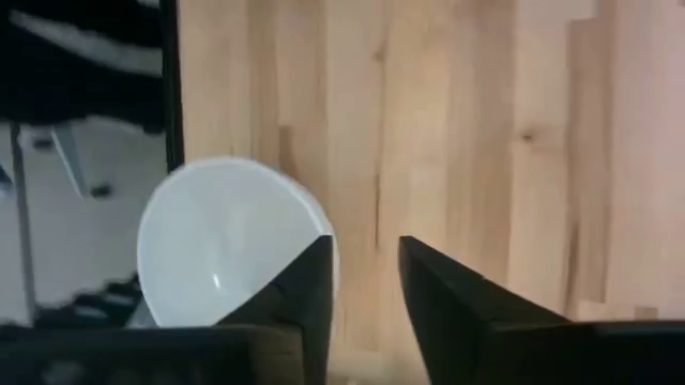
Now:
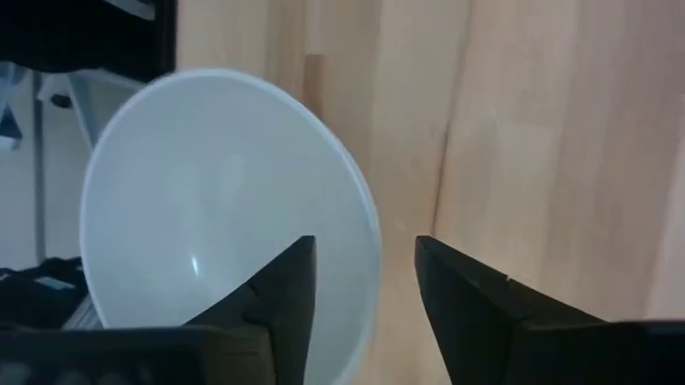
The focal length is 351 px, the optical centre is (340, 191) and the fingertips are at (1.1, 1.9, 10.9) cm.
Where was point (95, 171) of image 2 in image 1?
[146, 230]
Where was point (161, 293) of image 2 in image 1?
[196, 304]
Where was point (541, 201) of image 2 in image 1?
[440, 214]
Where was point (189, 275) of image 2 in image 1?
[214, 290]
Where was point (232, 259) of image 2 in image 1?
[243, 276]
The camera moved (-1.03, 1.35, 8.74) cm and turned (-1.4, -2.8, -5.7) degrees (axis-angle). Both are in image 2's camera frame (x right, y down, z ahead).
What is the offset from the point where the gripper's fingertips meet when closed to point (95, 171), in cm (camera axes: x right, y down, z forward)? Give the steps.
Match in image 1: (146, 230)
Lens distortion: small
Corrected for the turn = (146, 230) rotated by (1.4, 2.8, 5.7) degrees = (166, 202)
Shift in x = 166 - 95 = 71 px
Pixels from centre = 166 - 340 = -174 px
Depth = (focal length * move right - pixels from centre * move ahead) / shift = (351 * (-1.03) - (-174) * 8.74) / 71 = (-361.53 - (-1520.76)) / 71 = 1159.23 / 71 = 16.3 cm
Right of the camera = (x - centre x) * depth / focal length = (95 - 340) * 16.3 / 351 = -11.4 cm
Down from the camera = (y - centre y) * depth / focal length = (171 - 191) * 16.3 / 351 = -0.9 cm
From the fingertips = (right, down, depth) - fingertips = (-11.4, -0.9, 16.3) - (1.1, 1.9, 10.9) = (-12.5, -2.8, 5.4) cm
Would the fingertips close on that exact spot? no
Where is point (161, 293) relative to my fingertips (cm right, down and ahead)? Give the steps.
Match in image 1: (196, 304)
Lens distortion: small
Corrected for the turn = (196, 304) rotated by (1.4, 2.8, 5.7) degrees = (207, 279)
Shift in x = 207 - 161 = 46 px
Pixels from centre = 207 - 340 = -133 px
Depth = (focal length * move right - pixels from centre * move ahead) / shift = (351 * (-1.03) - (-133) * 8.74) / 46 = (-361.53 - (-1162.42)) / 46 = 800.89 / 46 = 17.4 cm
Right of the camera = (x - centre x) * depth / focal length = (161 - 340) * 17.4 / 351 = -8.9 cm
Down from the camera = (y - centre y) * depth / focal length = (293 - 191) * 17.4 / 351 = 5.1 cm
From the fingertips = (right, down, depth) - fingertips = (-8.9, 5.1, 17.4) - (1.1, 1.9, 10.9) = (-10.0, 3.2, 6.5) cm
Would the fingertips close on that exact spot? no
